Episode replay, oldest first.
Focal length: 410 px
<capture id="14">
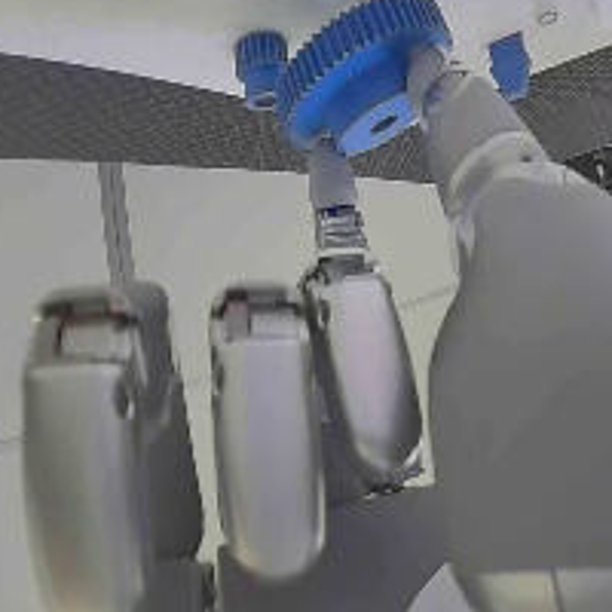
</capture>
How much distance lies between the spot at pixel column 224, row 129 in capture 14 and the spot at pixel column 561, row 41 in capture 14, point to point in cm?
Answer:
Approx. 20.9 cm.
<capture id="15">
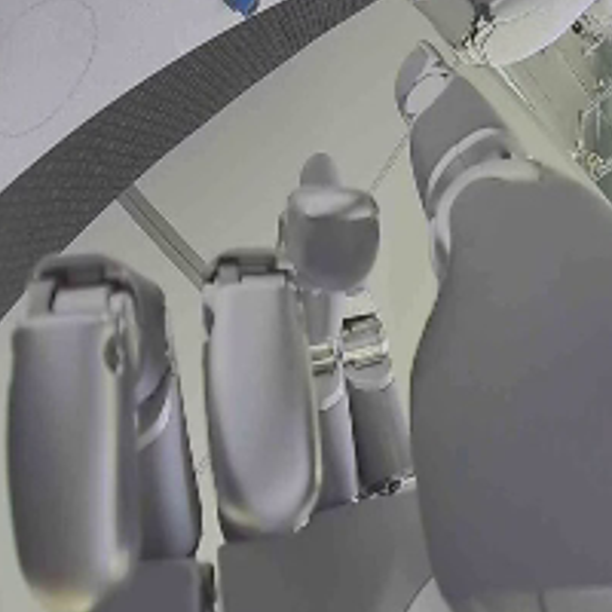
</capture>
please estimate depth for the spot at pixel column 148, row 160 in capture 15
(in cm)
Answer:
Approx. 37.1 cm.
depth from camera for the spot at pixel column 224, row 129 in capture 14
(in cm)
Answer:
Approx. 25.7 cm.
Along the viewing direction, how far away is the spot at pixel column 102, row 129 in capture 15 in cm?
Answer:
Approx. 26.8 cm.
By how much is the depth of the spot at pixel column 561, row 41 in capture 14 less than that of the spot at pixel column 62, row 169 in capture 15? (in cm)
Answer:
8.0 cm.
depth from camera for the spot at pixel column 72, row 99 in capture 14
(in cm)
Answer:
Approx. 17.7 cm.
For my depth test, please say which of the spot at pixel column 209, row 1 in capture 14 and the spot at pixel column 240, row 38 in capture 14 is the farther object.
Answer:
The spot at pixel column 240, row 38 in capture 14.
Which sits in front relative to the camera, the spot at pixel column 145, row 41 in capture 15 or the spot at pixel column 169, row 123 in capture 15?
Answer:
The spot at pixel column 145, row 41 in capture 15.
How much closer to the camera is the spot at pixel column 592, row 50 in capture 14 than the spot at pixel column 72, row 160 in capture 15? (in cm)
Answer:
7.2 cm.
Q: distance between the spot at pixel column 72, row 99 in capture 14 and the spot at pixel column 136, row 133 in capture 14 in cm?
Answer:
Approx. 5.8 cm.
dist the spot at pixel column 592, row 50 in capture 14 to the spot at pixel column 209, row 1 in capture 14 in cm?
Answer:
Approx. 21.8 cm.
